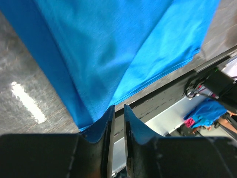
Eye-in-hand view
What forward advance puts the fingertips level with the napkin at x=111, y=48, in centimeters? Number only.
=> 4.1
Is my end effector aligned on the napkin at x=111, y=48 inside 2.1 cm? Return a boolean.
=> false
